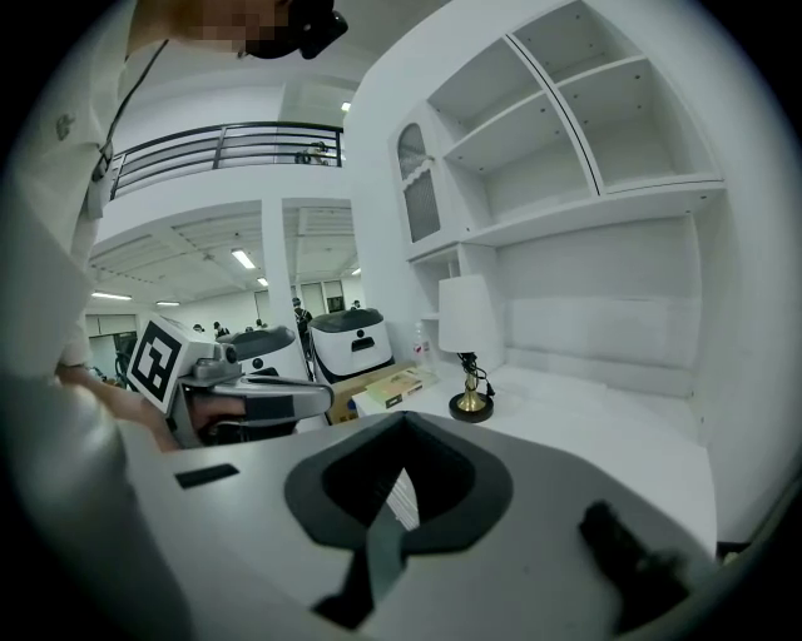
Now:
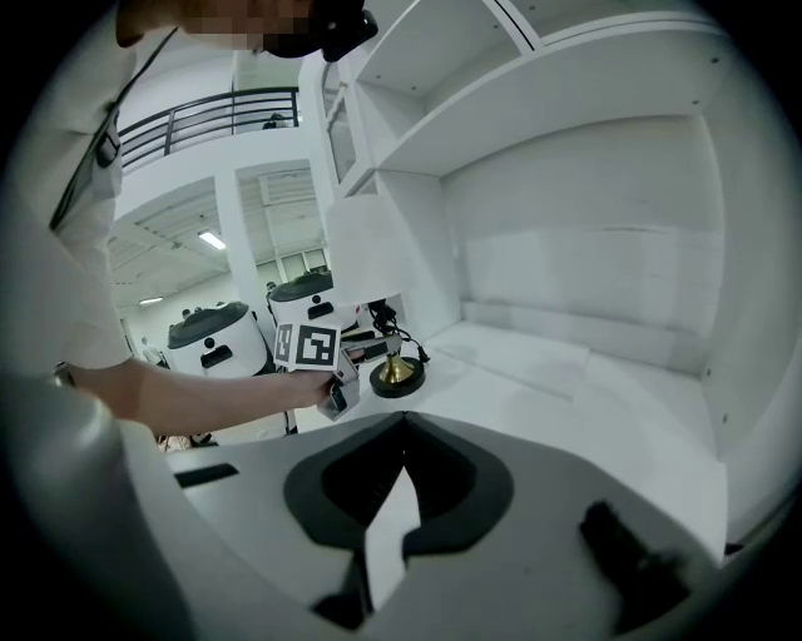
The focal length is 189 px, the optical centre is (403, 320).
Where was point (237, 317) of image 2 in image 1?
[287, 342]
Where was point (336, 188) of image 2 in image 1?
[409, 245]
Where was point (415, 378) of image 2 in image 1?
[487, 409]
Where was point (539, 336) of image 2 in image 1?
[569, 375]
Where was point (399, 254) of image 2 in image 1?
[494, 318]
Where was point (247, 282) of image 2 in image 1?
[282, 306]
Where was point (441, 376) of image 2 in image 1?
[505, 405]
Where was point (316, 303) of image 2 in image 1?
[359, 337]
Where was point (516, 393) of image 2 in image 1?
[562, 415]
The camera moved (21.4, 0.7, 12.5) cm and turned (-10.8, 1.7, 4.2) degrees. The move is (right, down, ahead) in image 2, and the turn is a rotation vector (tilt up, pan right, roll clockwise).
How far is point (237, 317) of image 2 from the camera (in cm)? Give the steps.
In image 1: (287, 342)
Lens distortion: too large to triangulate
Depth ≈ 82.9 cm
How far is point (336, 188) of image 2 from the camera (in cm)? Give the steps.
In image 1: (409, 245)
Lens distortion: too large to triangulate
Depth ≈ 57.8 cm
